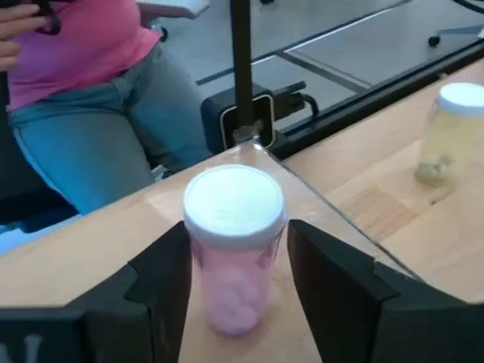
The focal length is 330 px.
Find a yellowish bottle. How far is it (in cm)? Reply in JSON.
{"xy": [449, 131], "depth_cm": 19.1}
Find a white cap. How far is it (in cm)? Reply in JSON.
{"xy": [234, 207], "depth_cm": 8.9}
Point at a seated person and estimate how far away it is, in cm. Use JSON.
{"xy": [86, 91], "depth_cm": 66.7}
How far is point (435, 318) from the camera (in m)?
0.049
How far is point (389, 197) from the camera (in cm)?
21.5
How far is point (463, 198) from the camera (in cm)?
20.6
